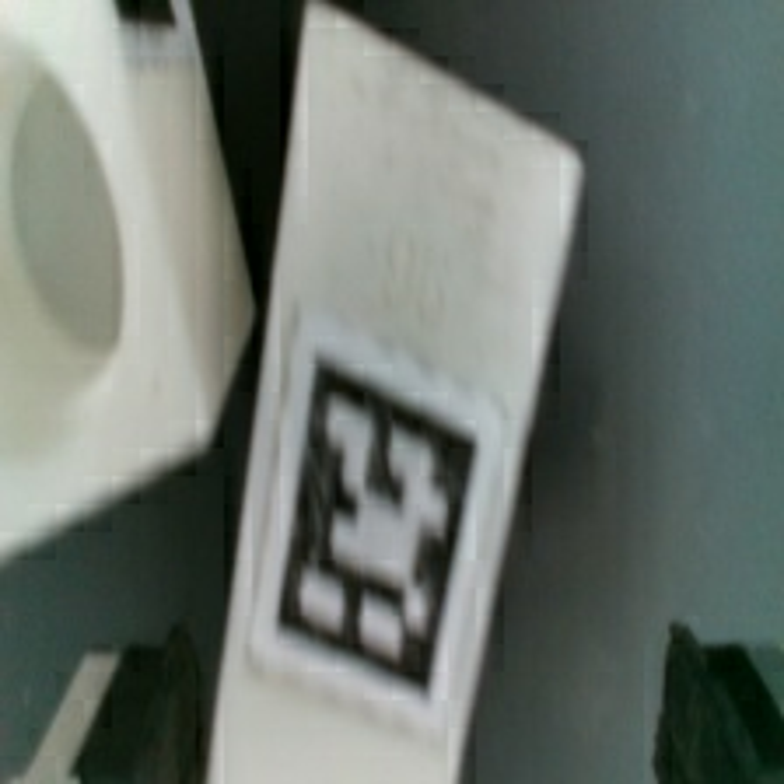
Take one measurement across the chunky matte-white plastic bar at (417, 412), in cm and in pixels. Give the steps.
True size: about 3.2 cm
Edge pixels: (261, 392), (531, 427)
Apparent size = sqrt((531 - 261)^2 + (427 - 392)^2) = 272 px
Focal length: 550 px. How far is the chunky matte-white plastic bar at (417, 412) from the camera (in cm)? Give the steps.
Depth = focal length * true size / apparent size = 550 * 3.2 / 272 = 6.5 cm
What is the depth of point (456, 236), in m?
0.06
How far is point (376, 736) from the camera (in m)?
0.07
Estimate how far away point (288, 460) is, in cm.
6.6
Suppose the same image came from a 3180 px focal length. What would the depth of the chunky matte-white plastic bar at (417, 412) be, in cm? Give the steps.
Depth = focal length * true size / apparent size = 3180 * 3.2 / 272 = 37.4 cm
